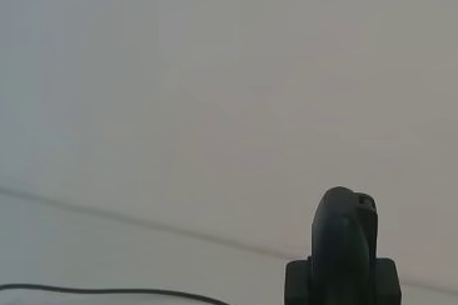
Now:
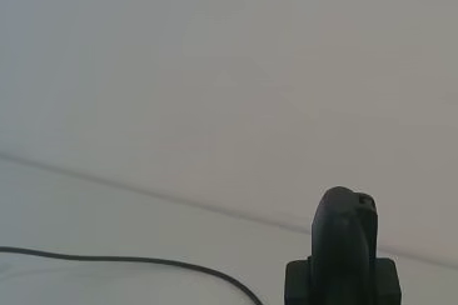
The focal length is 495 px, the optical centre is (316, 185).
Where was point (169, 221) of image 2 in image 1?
[171, 253]
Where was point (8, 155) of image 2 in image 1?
[13, 192]
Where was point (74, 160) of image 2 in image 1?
[78, 196]
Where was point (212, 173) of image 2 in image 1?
[210, 206]
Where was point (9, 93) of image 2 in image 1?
[15, 134]
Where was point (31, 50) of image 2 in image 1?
[37, 94]
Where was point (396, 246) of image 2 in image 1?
hidden
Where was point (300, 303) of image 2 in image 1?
on the gripper
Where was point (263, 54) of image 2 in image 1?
[255, 97]
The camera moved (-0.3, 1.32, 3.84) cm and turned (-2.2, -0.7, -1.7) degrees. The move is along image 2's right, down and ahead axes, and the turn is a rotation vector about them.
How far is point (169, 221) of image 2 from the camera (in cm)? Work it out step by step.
In image 1: (171, 253)
Lens distortion: small
Corrected for the turn = (171, 253) rotated by (2.2, 0.7, 1.7) degrees = (177, 229)
Shift in x = 177 − 169 = 8 px, too small to triangulate
Depth ≈ 53.6 cm
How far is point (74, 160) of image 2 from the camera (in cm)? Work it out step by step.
In image 1: (78, 196)
Lens distortion: small
Corrected for the turn = (78, 196) rotated by (2.2, 0.7, 1.7) degrees = (85, 170)
Shift in x = 85 − 74 = 11 px
Pixels from centre = 85 − 316 = -231 px
Depth = (focal length × move right − pixels from centre × move ahead) / shift = (495 × (-0.3) − (-231) × 3.84) / 11 = (-148.5 − (-887.04)) / 11 = 738.54 / 11 = 67.1 cm
